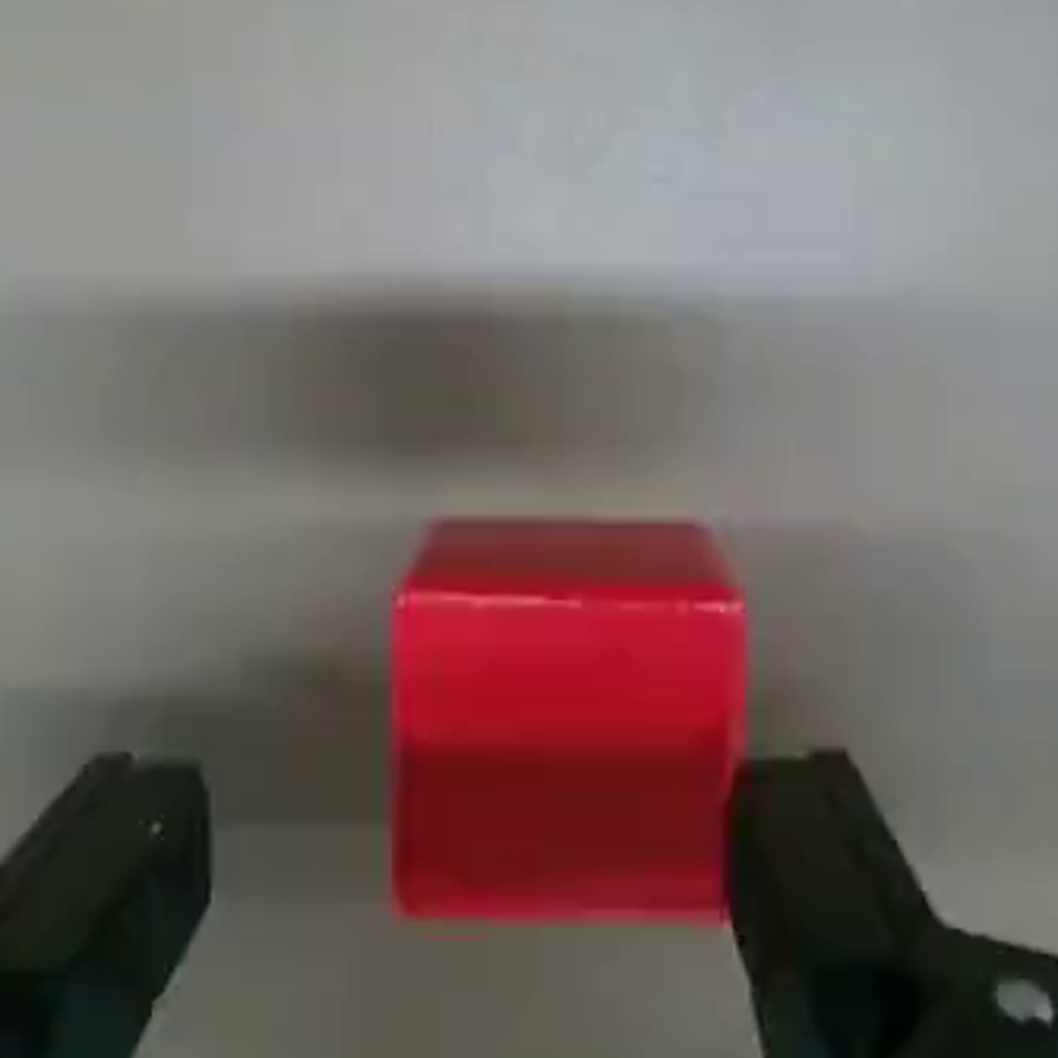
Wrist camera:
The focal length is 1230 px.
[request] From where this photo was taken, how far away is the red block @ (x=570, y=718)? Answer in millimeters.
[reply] The red block @ (x=570, y=718) appears at a camera distance of 169mm.
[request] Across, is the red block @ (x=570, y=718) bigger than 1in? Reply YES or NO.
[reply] YES
